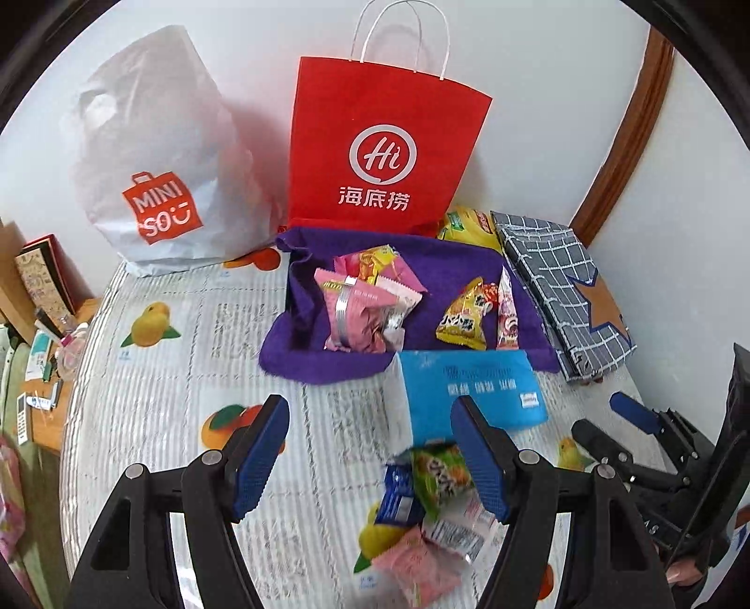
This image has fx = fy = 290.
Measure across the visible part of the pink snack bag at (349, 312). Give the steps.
Actual size ≈ 6.9 cm
Edges: (340, 350), (358, 279)
Size in the image = √((358 - 340)² + (350 - 279)²) = 73 px
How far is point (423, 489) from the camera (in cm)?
20.5
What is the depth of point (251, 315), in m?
0.32
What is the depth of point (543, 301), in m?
0.38
